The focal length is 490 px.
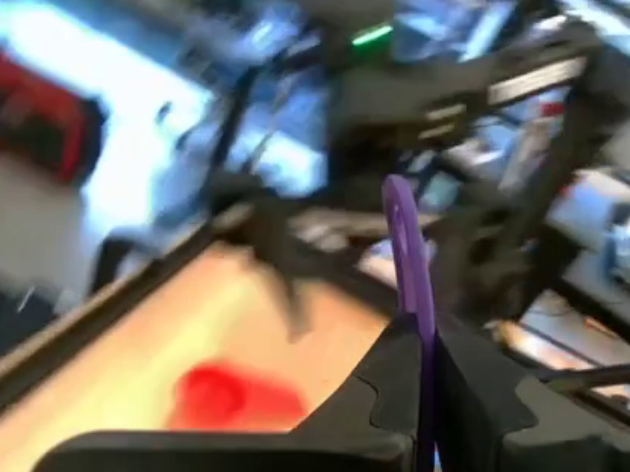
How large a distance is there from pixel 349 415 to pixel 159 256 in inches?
21.35

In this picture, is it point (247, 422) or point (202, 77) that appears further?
point (202, 77)

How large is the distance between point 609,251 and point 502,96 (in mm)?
961

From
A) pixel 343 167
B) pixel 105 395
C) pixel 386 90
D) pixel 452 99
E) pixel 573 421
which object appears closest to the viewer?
pixel 573 421

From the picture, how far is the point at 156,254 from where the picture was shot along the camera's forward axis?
57.0 cm

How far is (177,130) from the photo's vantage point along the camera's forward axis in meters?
2.947

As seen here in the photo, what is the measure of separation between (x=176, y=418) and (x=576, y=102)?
1.663ft

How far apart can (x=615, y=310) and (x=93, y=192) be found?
2.047m

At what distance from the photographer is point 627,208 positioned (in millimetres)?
3054

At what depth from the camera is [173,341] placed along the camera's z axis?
0.508 m

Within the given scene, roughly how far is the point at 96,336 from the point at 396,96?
0.364 metres

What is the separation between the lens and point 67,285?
1723mm

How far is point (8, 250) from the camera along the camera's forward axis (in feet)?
5.745

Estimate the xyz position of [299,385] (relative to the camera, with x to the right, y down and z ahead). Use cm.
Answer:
(-1.5, 15.9, 52.4)

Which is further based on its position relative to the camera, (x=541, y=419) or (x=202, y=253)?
(x=202, y=253)

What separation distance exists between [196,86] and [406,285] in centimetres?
336.4

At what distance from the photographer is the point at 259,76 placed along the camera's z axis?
218.0 centimetres

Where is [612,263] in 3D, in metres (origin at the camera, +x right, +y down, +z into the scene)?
(0.707, 0.066, 1.085)

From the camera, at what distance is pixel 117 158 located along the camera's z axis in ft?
8.312

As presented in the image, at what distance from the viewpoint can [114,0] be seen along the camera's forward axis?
1.929 metres

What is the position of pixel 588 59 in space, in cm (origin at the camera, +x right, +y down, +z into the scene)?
(25.7, -16.6, 43.4)

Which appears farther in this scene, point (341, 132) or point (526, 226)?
point (526, 226)

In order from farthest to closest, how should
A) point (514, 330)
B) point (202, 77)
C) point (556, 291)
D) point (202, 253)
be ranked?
point (202, 77)
point (556, 291)
point (514, 330)
point (202, 253)
